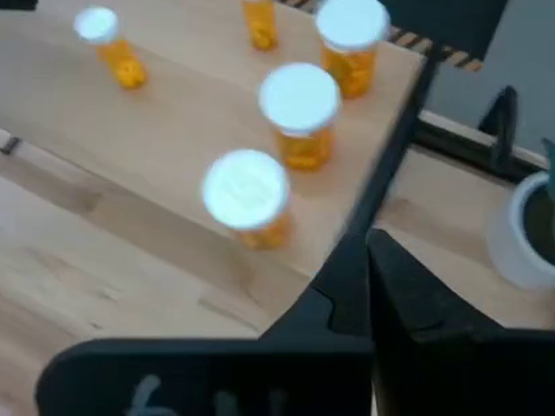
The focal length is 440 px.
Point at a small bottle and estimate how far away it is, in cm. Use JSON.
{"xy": [98, 28], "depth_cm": 28.3}
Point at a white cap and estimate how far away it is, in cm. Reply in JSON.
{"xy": [245, 187], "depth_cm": 23.4}
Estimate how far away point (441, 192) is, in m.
0.46
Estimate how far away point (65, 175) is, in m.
0.47
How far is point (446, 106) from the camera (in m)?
1.44
